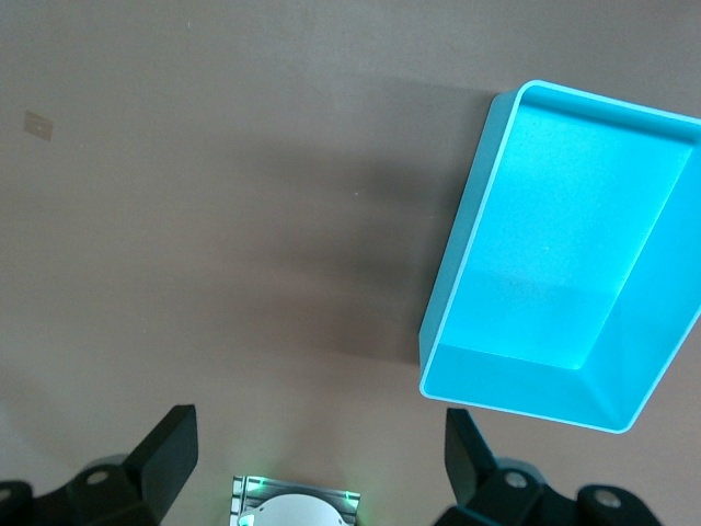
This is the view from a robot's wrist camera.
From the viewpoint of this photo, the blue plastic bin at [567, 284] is 505 mm away.
